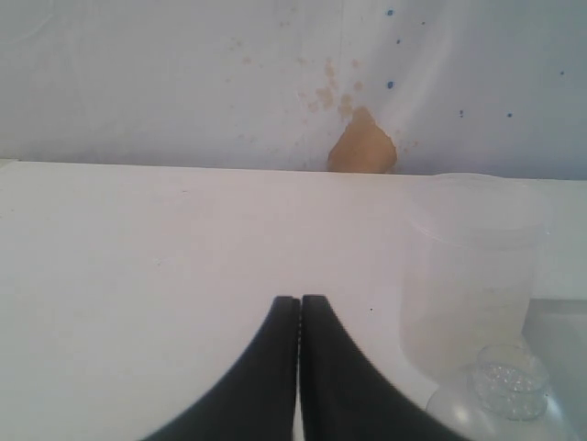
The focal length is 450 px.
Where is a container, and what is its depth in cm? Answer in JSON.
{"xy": [472, 266], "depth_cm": 29.4}
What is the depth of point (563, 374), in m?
0.353
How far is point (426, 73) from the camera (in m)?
0.672
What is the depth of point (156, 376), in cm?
36.3
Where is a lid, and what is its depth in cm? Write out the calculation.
Location: (504, 390)
Edges: (486, 347), (534, 418)
Size in the image = √((534 - 486)² + (418 - 347)²) = 86 px
Actual size ≈ 5.1 cm
Distance from the camera = focal length · actual size / size in the image = 450 · 5.1 / 86 = 26.7 cm
